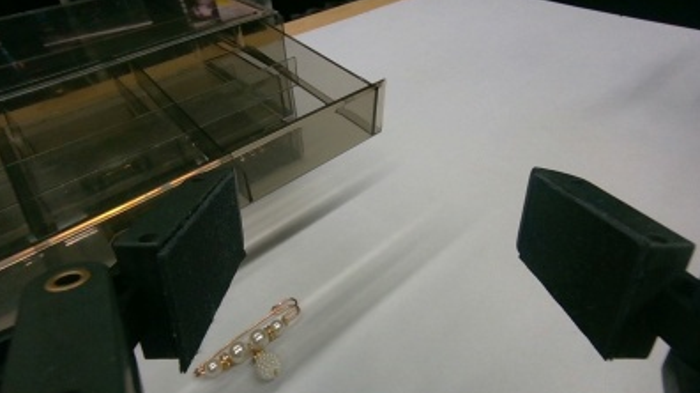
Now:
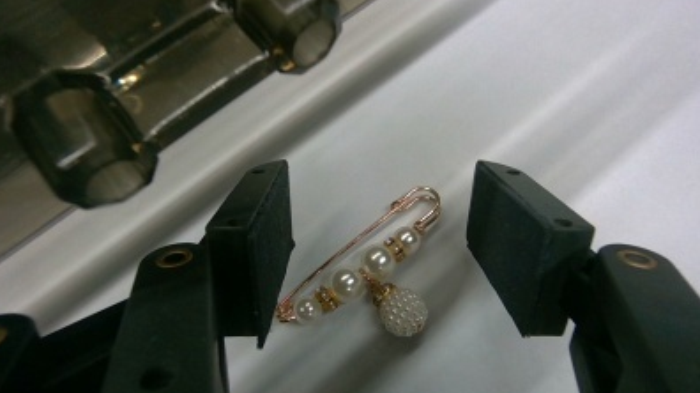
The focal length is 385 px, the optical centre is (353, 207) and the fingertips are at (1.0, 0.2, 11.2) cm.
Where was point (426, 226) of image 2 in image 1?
[290, 320]
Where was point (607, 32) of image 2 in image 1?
[403, 218]
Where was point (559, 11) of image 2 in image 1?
[380, 207]
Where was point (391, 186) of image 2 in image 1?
[274, 299]
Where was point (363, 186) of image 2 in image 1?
[258, 299]
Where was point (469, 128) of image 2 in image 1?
[322, 268]
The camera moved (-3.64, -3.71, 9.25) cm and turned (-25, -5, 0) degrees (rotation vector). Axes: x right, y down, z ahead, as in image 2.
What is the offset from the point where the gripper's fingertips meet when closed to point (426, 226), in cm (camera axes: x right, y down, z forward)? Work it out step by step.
Match in image 1: (290, 320)
Lens distortion: small
Corrected for the turn = (290, 320) rotated by (25, 5, 0) degrees = (326, 148)
Parallax in x = 326 − 426 = -100 px
Pixels from centre = 326 − 353 = -27 px
Depth = (focal length × move right − pixels from centre × move ahead) / parallax = (385 × (-3.64) − (-27) × 9.25) / (-100) = (-1401.4 − (-249.75)) / (-100) = -1151.65 / (-100) = 11.5 cm
Right of the camera = (x − centre x) × depth / focal length = (426 − 353) × 11.5 / 385 = 2.2 cm
Down from the camera = (y − centre y) × depth / focal length = (226 − 207) × 11.5 / 385 = 0.6 cm
Offset = (right, down, depth) − fingertips = (2.2, 0.6, 11.5) − (1.0, 0.2, 11.2) = (1.2, 0.4, 0.3) cm
Between the fingers? yes
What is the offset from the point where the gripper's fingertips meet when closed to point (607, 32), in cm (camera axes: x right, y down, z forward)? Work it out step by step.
Match in image 1: (403, 218)
Lens distortion: small
Corrected for the turn = (403, 218) rotated by (25, 5, 0) degrees = (444, 39)
Parallax in x = 444 − 607 = -163 px
Pixels from centre = 444 − 353 = 91 px
Depth = (focal length × move right − pixels from centre × move ahead) / parallax = (385 × (-3.64) − 91 × 9.25) / (-163) = (-1401.4 − 841.75) / (-163) = -2243.15 / (-163) = 13.8 cm
Right of the camera = (x − centre x) × depth / focal length = (607 − 353) × 13.8 / 385 = 9.1 cm
Down from the camera = (y − centre y) × depth / focal length = (32 − 207) × 13.8 / 385 = -6.3 cm
Offset = (right, down, depth) − fingertips = (9.1, -6.3, 13.8) − (1.0, 0.2, 11.2) = (8.1, -6.5, 2.6) cm
Between the fingers? no
